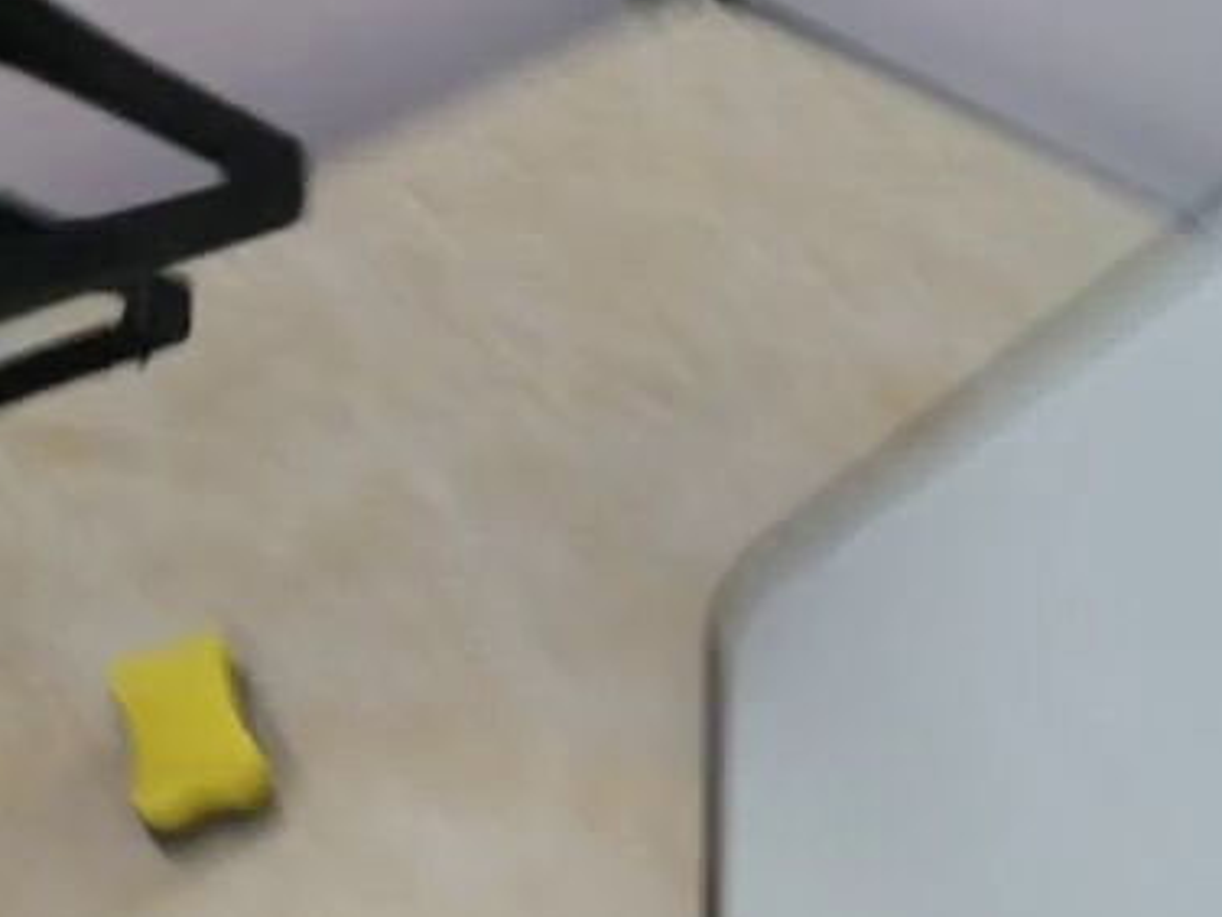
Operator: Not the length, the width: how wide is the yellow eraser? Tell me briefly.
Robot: 1.3 inches wide.
